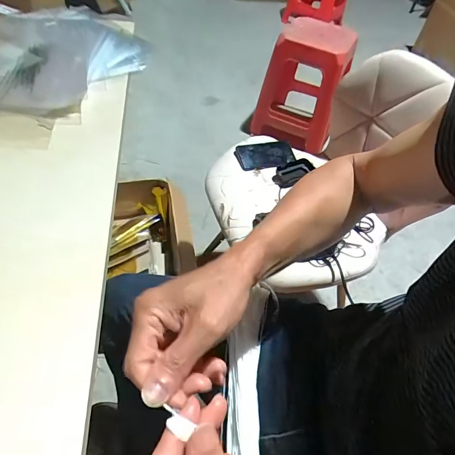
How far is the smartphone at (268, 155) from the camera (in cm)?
91.5
